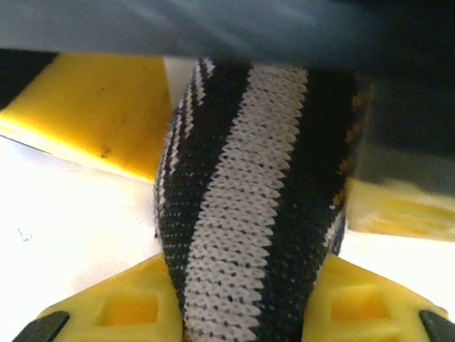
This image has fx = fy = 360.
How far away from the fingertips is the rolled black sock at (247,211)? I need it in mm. 40 mm
